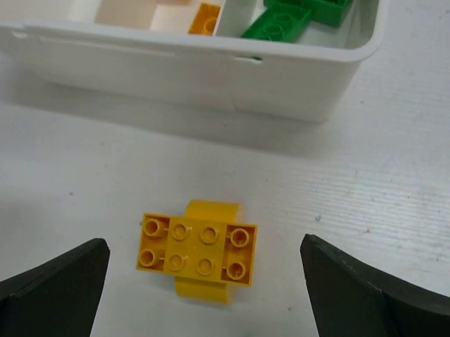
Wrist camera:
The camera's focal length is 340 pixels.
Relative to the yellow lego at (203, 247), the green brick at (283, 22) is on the right in the image.
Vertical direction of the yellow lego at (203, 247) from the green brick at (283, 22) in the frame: down
